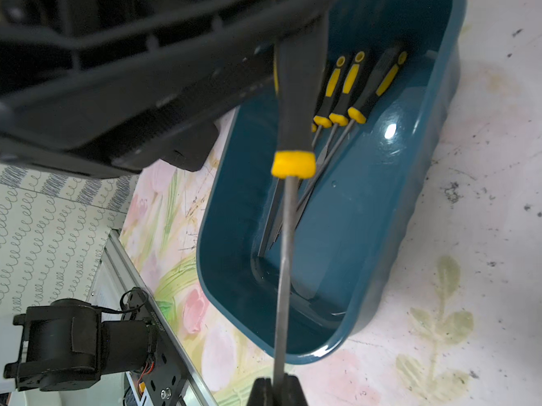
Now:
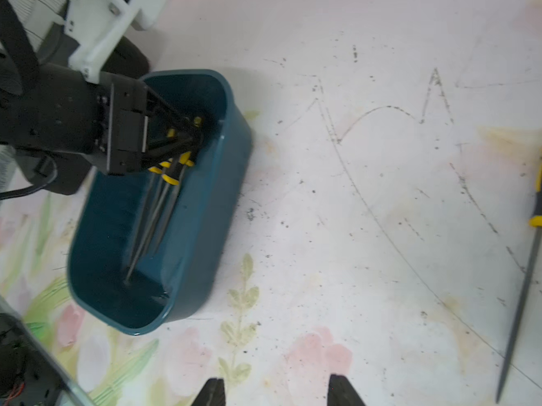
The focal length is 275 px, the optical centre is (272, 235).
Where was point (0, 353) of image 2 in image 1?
[135, 329]
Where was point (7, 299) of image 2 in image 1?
[141, 274]
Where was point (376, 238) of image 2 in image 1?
out of view
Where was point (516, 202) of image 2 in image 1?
out of view
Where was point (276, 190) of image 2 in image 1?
[510, 151]
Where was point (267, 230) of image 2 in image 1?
[491, 219]
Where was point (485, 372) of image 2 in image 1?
out of view
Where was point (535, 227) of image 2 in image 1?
out of view
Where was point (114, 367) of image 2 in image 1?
[241, 373]
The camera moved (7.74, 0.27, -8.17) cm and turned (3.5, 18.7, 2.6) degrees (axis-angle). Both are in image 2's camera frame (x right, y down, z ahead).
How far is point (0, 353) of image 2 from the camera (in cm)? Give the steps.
Match in image 1: (135, 329)
Lens distortion: small, but non-square pixels can throw off triangulation
Estimated depth: about 36.8 cm
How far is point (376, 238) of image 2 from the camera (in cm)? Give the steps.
Match in image 1: out of view, so can't triangulate
Estimated depth: about 23.9 cm
